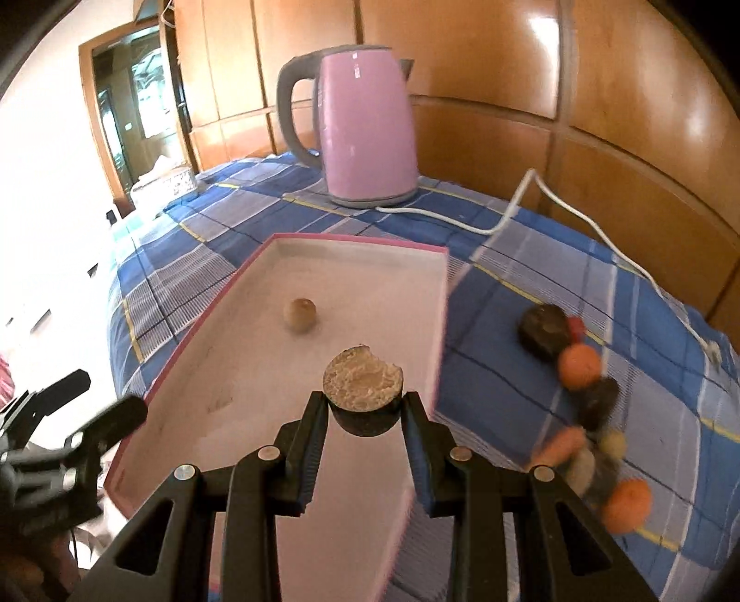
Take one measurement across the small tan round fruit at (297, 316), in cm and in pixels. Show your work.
Actual span ≈ 2.7 cm
Endpoints: (285, 318), (317, 314)
Span in the image = √((317 - 285)² + (318 - 314)²) = 32 px
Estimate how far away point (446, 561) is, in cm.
11.3
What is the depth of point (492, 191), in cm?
42.4
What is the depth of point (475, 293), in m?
0.258
